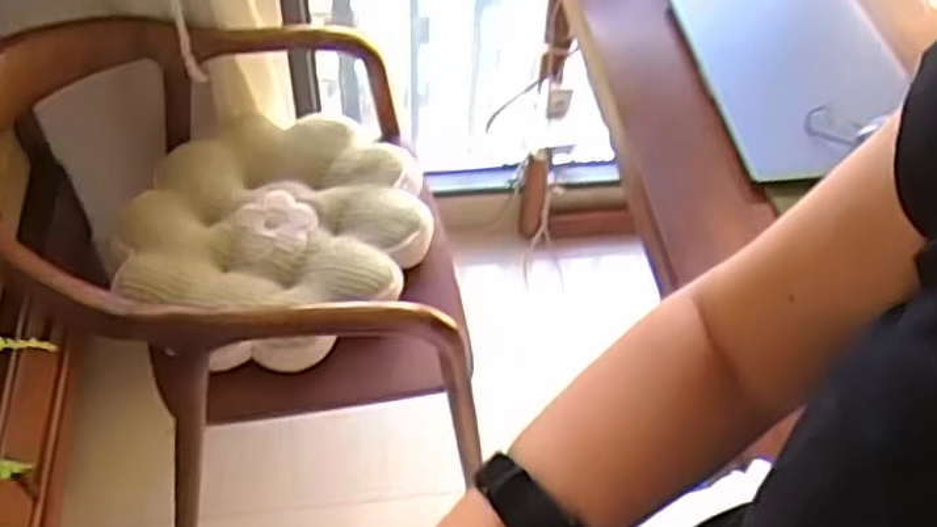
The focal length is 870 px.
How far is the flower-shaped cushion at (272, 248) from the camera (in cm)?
119.8
